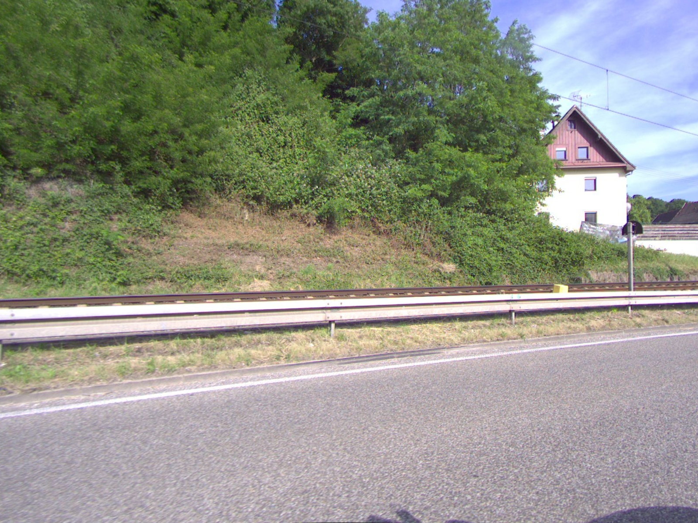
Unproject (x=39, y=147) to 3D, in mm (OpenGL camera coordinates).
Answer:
(-8747, 3094, -12165)

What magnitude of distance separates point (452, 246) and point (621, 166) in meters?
25.7

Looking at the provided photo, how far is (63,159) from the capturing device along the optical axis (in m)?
12.4

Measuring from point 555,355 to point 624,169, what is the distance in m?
36.2

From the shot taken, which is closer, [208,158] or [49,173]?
[49,173]

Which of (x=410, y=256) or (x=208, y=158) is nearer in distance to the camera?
(x=208, y=158)

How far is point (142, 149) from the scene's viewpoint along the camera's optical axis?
559 inches

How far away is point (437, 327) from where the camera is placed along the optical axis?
24.0 feet

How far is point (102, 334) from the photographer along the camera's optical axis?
5.32 meters

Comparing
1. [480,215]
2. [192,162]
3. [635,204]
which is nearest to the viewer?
[192,162]

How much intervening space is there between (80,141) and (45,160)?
1.12m

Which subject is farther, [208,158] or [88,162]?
[208,158]

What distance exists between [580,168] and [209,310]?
37878 millimetres

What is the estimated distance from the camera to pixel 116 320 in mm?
5051

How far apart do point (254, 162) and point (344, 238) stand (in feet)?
16.1

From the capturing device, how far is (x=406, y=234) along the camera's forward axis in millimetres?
18714

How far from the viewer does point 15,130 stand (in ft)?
39.5

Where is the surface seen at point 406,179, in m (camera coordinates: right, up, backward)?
(2.65, 3.64, -19.84)

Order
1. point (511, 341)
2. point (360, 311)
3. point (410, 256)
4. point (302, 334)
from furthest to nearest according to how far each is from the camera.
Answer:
1. point (410, 256)
2. point (511, 341)
3. point (360, 311)
4. point (302, 334)

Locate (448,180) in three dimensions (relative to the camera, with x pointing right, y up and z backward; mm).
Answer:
(4524, 3531, -19547)

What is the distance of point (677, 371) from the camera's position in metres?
5.71

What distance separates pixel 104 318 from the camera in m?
4.96

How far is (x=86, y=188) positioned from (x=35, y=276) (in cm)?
320
